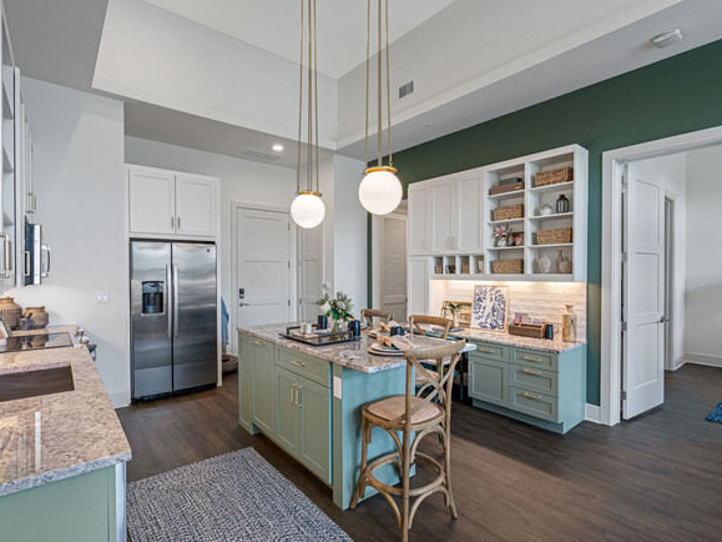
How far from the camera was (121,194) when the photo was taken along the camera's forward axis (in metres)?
4.08

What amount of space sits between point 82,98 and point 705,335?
8.67 meters

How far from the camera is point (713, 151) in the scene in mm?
5563

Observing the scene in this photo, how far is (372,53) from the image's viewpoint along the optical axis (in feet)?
16.4

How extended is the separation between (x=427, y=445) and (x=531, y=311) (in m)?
1.84

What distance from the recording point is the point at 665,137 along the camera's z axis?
320 centimetres

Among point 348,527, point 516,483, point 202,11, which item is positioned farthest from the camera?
point 202,11

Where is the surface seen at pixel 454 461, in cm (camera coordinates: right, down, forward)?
(71, 145, 289)

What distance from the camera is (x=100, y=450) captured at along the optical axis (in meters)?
1.10

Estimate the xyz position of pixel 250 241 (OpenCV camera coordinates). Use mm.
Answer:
(-1745, -463, 5962)

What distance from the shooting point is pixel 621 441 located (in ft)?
10.5

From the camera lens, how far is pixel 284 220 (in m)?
6.33

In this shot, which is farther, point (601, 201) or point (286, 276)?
point (286, 276)

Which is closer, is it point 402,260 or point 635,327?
point 635,327

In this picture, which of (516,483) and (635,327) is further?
(635,327)

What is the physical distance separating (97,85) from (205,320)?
268cm

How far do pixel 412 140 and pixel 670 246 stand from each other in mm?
4065

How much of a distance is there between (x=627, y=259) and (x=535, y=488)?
2.28 metres

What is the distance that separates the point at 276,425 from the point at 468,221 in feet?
9.61

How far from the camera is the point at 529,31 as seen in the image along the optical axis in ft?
11.1

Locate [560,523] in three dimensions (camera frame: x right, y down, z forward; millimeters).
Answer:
(1145, 1448, 2180)

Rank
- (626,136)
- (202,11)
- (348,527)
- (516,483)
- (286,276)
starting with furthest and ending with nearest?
(286,276), (202,11), (626,136), (516,483), (348,527)

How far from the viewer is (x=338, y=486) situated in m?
2.32
